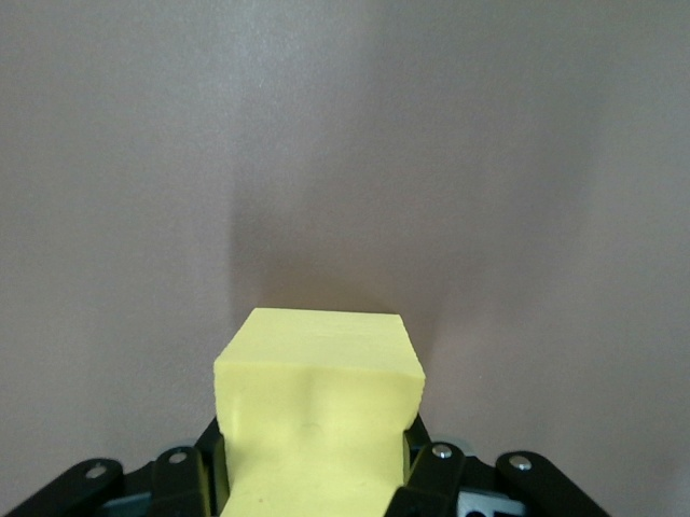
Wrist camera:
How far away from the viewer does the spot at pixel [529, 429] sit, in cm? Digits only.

19.4

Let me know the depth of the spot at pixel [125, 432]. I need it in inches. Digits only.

7.3

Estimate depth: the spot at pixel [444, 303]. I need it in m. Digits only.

0.184

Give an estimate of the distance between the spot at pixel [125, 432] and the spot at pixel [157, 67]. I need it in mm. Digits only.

158

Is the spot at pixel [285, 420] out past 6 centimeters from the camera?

yes

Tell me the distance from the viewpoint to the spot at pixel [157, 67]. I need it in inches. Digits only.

6.5

